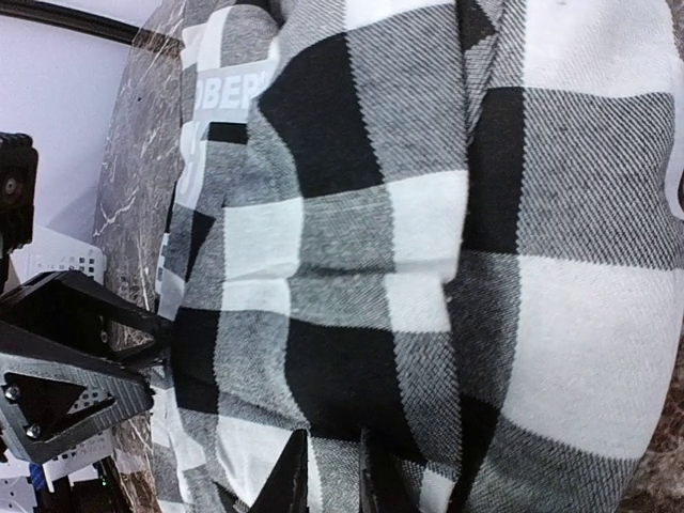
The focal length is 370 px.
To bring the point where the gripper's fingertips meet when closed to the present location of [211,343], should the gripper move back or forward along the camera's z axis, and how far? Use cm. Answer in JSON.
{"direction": "forward", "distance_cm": 3.7}

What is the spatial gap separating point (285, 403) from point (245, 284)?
0.04 metres

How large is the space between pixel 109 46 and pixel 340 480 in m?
0.75

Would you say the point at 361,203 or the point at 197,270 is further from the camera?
the point at 197,270

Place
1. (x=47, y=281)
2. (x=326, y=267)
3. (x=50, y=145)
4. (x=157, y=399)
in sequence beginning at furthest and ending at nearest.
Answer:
1. (x=50, y=145)
2. (x=157, y=399)
3. (x=47, y=281)
4. (x=326, y=267)

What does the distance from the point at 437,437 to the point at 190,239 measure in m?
0.14

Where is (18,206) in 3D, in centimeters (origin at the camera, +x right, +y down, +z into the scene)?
(-14.5, -2.3, 12.5)

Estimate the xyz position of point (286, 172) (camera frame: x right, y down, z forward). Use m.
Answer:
(-0.014, -0.025, 0.107)

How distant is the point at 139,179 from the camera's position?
315mm

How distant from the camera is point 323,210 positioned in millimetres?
97

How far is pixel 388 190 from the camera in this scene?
0.267ft

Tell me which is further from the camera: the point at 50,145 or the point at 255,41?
the point at 50,145

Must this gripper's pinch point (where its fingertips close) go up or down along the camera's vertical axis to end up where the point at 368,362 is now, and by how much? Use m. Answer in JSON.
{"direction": "up", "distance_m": 0.028}

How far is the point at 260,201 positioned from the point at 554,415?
0.10 m

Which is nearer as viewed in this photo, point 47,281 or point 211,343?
point 211,343

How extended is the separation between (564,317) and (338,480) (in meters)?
0.06

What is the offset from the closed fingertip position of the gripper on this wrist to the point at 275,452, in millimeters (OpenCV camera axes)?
(-18, 10, 10)

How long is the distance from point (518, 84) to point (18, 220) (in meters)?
0.20

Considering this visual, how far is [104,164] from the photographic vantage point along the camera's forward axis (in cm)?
49.2

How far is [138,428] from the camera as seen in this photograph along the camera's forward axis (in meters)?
0.30

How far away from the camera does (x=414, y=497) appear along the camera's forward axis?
7.0 centimetres

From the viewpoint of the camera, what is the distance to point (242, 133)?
145 mm

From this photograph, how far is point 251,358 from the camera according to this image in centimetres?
11.4

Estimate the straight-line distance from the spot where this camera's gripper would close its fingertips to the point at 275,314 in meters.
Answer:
0.04

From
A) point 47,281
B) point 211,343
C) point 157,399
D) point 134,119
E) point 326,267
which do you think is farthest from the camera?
point 134,119

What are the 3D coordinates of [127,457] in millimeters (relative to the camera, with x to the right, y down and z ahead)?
(-243, 239, 343)

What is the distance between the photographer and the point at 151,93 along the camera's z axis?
32.6cm
